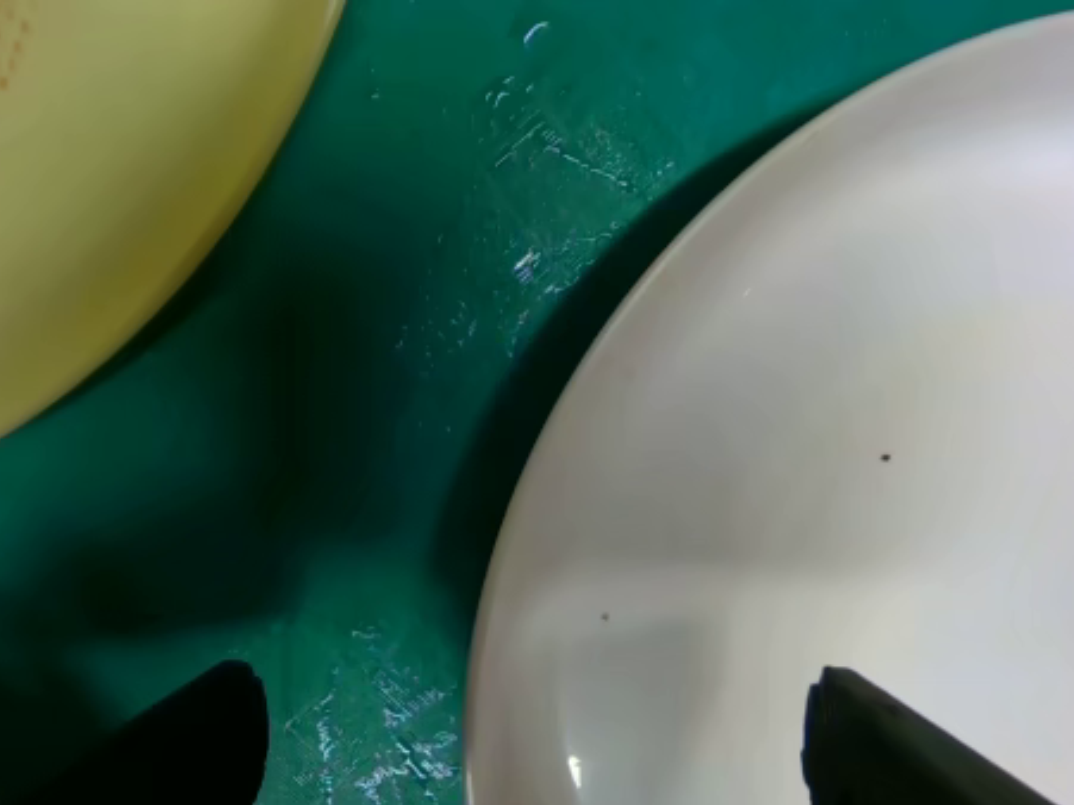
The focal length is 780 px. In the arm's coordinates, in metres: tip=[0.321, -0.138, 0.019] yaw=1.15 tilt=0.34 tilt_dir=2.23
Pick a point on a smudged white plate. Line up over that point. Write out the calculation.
Smudged white plate: pixel (918, 429)
Going straight down, the gripper lands at: (513, 653)
Error right in the image ≈ 0.064 m
Error up in the image ≈ 0.031 m
Image right, in the arm's axes = (cos(yaw), sin(yaw)) = (cos(1.15), sin(1.15)) = (0.408, 0.913)
Image up, in the arm's axes = (-sin(yaw), cos(yaw)) = (-0.913, 0.408)
Move = error right * image right + error up * image up = 0.064 * (0.408, 0.913) + 0.031 * (-0.913, 0.408) = (-0.002, 0.071) m
Goal = tip + move = (0.321, -0.138) + (-0.002, 0.071) = (0.319, -0.067) m
Distance to move = sqrt((-0.002)^2 + 0.071^2) = 0.071 m
Lined up before moving (within 0.02 m)? 0.071 >= 0.02, so no
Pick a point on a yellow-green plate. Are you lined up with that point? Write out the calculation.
Yellow-green plate: pixel (117, 103)
Going straight down, the gripper lands at: (513, 653)
Error right in the image ≈ -0.048 m
Error up in the image ≈ 0.072 m
Image right, in the arm's axes = (cos(yaw), sin(yaw)) = (cos(1.15), sin(1.15)) = (0.408, 0.913)
Image up, in the arm's axes = (-sin(yaw), cos(yaw)) = (-0.913, 0.408)
Move = error right * image right + error up * image up = -0.048 * (0.408, 0.913) + 0.072 * (-0.913, 0.408) = (-0.085, -0.014) m
Goal = tip + move = (0.321, -0.138) + (-0.085, -0.014) = (0.236, -0.152) m
Distance to move = sqrt((-0.085)^2 + (-0.014)^2) = 0.086 m
Lined up (within 0.02 m)? 0.086 >= 0.02, so no
